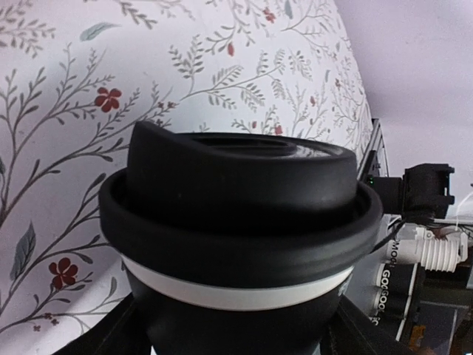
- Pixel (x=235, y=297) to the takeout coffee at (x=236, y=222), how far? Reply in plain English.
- I'd say 16mm.
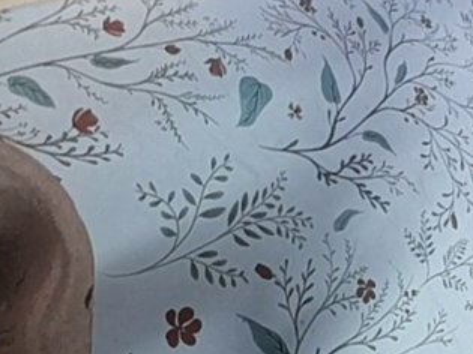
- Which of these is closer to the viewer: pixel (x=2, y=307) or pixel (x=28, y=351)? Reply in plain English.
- That's pixel (x=28, y=351).
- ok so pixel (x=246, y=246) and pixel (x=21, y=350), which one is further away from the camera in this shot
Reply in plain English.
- Pixel (x=246, y=246), it's more distant.
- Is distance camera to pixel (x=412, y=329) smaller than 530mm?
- Yep
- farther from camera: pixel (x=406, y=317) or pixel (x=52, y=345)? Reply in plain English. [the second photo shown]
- Pixel (x=406, y=317) is more distant.
